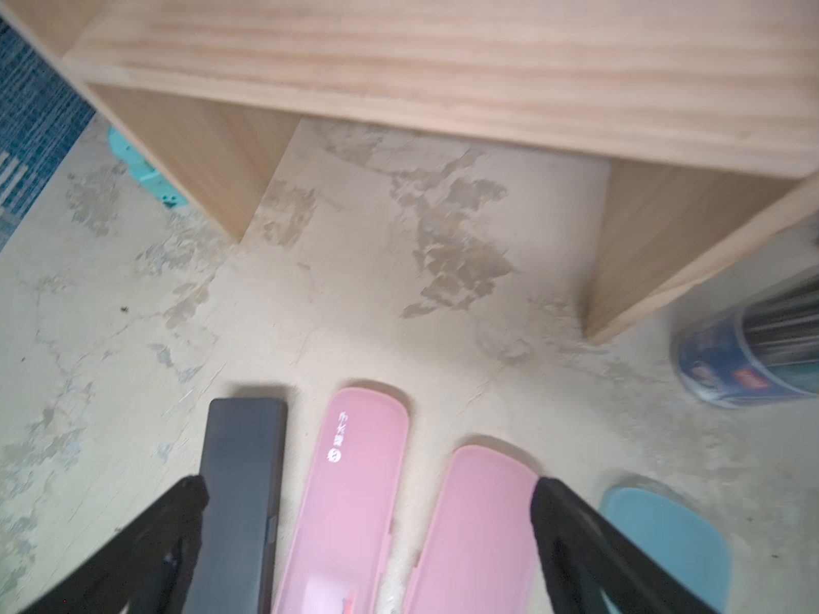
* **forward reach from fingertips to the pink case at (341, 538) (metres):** 0.106
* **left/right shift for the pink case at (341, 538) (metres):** left by 0.023
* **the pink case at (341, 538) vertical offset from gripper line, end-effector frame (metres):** down by 0.191
